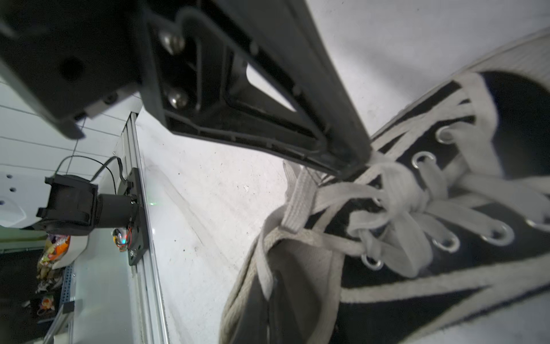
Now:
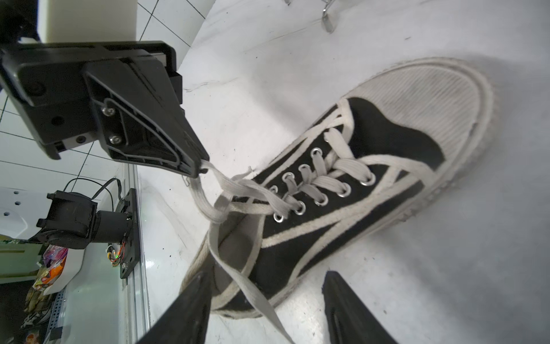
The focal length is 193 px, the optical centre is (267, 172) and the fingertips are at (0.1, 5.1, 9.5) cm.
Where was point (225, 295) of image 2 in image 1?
out of view
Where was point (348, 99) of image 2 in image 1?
[482, 73]
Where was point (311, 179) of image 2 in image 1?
[425, 205]
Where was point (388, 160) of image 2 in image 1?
out of view
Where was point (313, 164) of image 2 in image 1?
[422, 179]
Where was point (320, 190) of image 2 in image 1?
[446, 226]
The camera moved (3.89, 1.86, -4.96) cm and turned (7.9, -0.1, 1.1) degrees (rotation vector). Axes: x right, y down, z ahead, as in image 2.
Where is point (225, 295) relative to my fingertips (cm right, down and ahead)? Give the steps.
In image 1: out of view, so can't triangulate
Depth by eye ≈ 12.3 cm
Right of the camera ≈ -2.7 cm
Down from the camera ≈ 7.3 cm
From the fingertips = (right, down, depth) - fingertips = (-2.7, 7.3, 12.3) - (0.1, 5.1, 9.5) = (-2.8, 2.2, 2.8) cm
Between the fingers? no
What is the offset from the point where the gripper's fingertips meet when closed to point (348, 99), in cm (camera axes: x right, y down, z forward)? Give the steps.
In image 1: (482, 73)
Lens distortion: small
With the camera's turn undone = (482, 73) rotated by (-7.9, 0.1, -1.1) degrees = (468, 101)
Parallax in x = 468 - 348 = 120 px
Pixels from centre = 468 - 267 = 201 px
Depth = (focal length * move right - pixels from centre * move ahead) / parallax = (193 * 3.89 - 201 * (-4.96)) / 120 = (750.77 - (-996.96)) / 120 = 1747.73 / 120 = 14.6 cm
Right of the camera ≈ 6.1 cm
Down from the camera ≈ -5.2 cm
From the fingertips = (right, down, depth) - fingertips = (6.1, -5.2, 14.6) - (0.1, 5.1, 9.5) = (6.0, -10.3, 5.1) cm
Between the fingers? no
